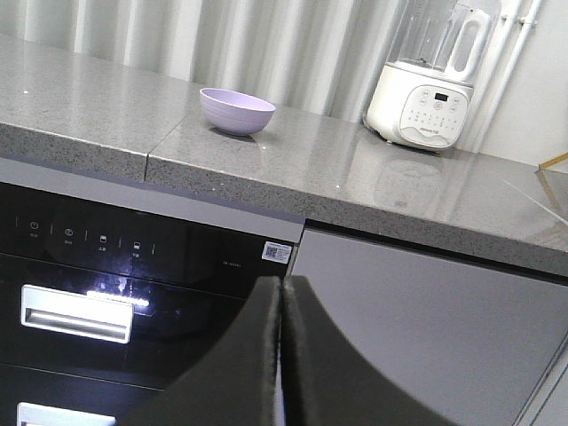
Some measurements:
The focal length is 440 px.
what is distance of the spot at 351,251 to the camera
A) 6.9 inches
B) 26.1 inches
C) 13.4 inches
B
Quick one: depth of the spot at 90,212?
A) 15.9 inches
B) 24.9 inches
B
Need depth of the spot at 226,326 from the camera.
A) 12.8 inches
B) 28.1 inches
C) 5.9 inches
B
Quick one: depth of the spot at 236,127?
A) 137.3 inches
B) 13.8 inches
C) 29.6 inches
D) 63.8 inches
C
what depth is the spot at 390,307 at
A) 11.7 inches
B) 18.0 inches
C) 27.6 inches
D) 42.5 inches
C
